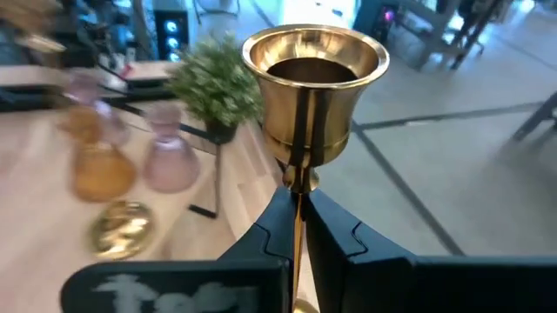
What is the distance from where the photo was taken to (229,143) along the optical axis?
1.994 feet

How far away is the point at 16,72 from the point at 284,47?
0.817 metres

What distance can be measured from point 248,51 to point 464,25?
3.656 metres

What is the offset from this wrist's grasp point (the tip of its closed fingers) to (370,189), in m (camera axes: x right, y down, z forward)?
(0.560, 0.194, 1.646)

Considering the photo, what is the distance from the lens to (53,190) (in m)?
0.302

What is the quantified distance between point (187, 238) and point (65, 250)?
19.4 centimetres

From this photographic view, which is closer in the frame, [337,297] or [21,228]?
[337,297]

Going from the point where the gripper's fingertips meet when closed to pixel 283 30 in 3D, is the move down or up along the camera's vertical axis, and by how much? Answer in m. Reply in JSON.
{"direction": "up", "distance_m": 0.062}

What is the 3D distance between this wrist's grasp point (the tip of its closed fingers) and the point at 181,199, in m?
0.246

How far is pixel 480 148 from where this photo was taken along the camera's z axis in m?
2.234

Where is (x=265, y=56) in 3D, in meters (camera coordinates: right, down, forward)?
(-0.004, -0.034, 0.098)

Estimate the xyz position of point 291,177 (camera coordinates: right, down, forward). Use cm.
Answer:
(0.5, 0.8, 10.0)

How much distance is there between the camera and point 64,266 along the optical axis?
25.2 cm

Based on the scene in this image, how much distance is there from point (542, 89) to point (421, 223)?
9.317 feet

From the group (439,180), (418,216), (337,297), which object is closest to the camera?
(337,297)

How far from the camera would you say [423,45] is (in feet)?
10.069

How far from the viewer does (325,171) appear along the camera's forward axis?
1.807m

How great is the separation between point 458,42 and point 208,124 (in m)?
3.393

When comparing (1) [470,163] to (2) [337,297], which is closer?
(2) [337,297]

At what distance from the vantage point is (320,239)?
0.078 m

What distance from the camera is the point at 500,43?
13.033ft

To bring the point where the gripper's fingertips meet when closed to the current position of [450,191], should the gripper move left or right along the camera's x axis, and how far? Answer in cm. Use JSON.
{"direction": "right", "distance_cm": 112.1}

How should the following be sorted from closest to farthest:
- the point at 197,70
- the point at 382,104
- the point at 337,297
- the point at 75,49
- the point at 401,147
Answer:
1. the point at 337,297
2. the point at 197,70
3. the point at 75,49
4. the point at 401,147
5. the point at 382,104

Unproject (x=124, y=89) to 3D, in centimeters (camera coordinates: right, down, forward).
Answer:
(-34.7, -14.7, 64.0)

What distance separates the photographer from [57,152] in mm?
338

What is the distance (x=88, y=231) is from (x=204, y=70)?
0.284m

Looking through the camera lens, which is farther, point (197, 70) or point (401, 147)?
point (401, 147)
